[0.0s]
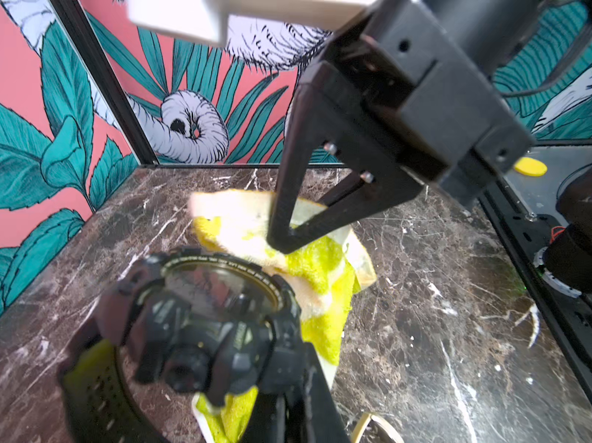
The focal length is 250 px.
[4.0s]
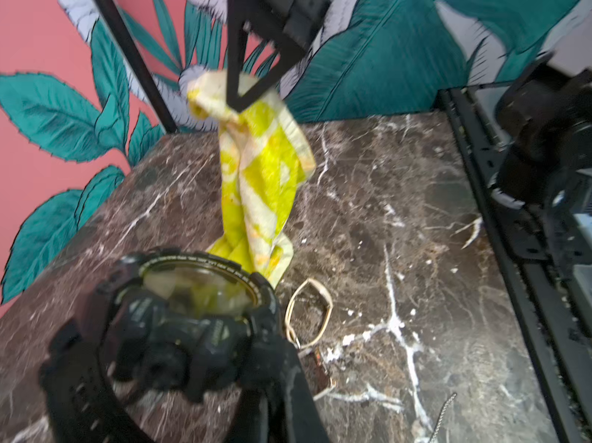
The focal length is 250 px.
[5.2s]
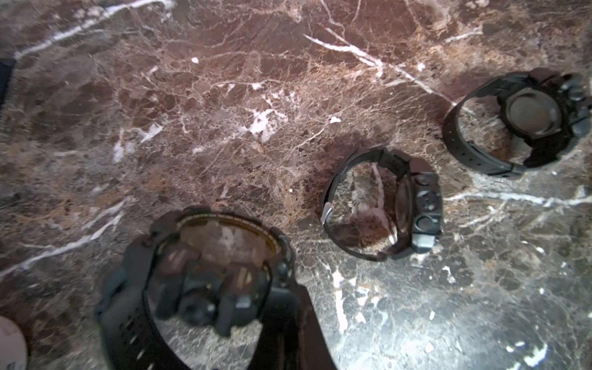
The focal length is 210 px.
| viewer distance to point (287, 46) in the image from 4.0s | 17.5 cm |
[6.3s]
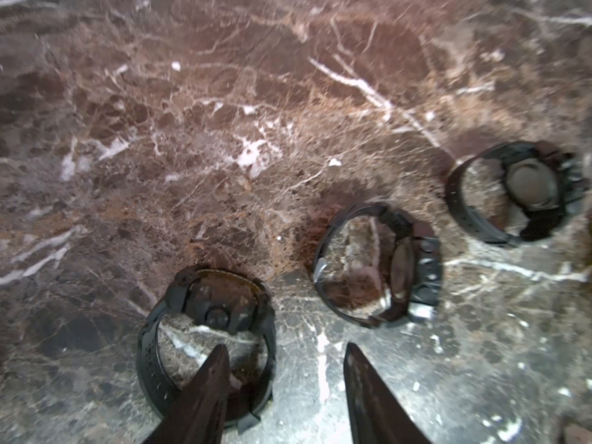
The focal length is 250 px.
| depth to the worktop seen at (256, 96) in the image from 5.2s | 18.2 cm |
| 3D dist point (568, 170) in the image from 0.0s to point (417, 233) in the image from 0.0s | 32.3 cm |
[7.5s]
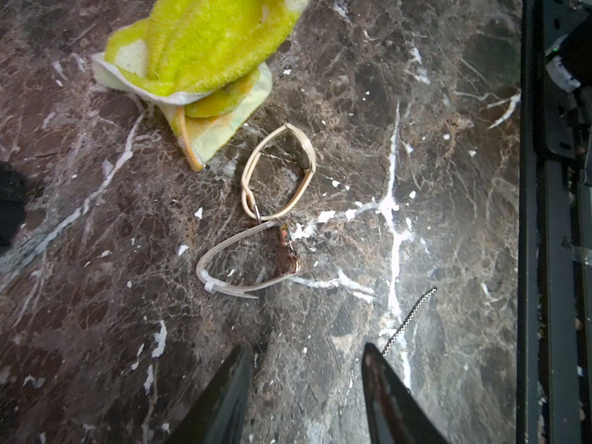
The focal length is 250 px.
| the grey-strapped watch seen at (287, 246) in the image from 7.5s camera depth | 19.0 cm |
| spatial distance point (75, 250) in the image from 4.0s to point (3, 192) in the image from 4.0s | 15.1 cm |
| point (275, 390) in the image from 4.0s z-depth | 7.0 cm |
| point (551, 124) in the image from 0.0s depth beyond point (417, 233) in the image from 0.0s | 10.5 cm |
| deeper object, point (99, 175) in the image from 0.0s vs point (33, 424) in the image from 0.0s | Point (99, 175) in the image from 0.0s |
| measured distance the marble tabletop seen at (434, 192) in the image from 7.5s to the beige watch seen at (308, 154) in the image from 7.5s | 11.6 cm |
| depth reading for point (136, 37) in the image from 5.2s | 18.9 cm |
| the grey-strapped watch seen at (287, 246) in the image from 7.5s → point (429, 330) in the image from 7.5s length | 11.9 cm |
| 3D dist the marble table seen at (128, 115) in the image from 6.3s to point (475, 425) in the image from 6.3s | 31.4 cm |
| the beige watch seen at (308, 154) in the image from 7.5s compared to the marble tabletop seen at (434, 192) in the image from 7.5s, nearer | The beige watch |
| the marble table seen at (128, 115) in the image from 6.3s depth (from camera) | 16.3 cm |
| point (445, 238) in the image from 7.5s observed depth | 19.9 cm |
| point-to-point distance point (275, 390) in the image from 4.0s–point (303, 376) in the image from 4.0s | 1.0 cm |
